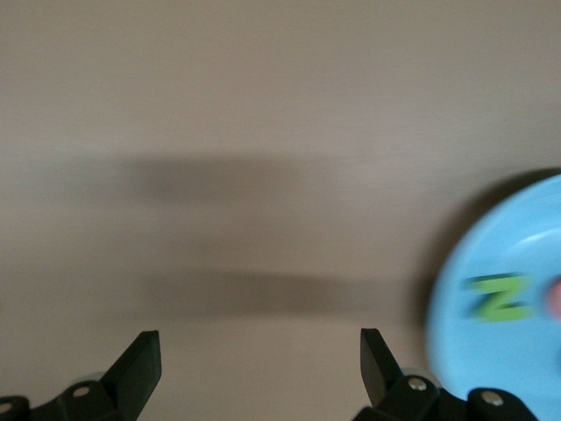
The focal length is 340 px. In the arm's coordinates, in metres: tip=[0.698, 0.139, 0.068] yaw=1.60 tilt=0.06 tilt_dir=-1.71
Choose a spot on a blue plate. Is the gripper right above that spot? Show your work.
Blue plate: at (500, 368)
Where the gripper would land: (272, 287)
Error right in the image ≈ 0.152 m
Error up in the image ≈ -0.054 m
Image right, in the arm's axes = (cos(yaw), sin(yaw)) = (cos(1.60), sin(1.60)) = (-0.029, 1.000)
Image up, in the arm's axes = (-sin(yaw), cos(yaw)) = (-1.000, -0.029)
Move = error right × image right + error up × image up = 0.152 × (-0.029, 1.000) + (-0.054) × (-1.000, -0.029) = (0.050, 0.154) m
Goal = tip + move = (0.698, 0.139) + (0.050, 0.154) = (0.748, 0.293) m
Distance to move = √(0.050² + 0.154²) = 0.162 m
Lined up (within 0.02 m)? 0.162 ≥ 0.02, so no
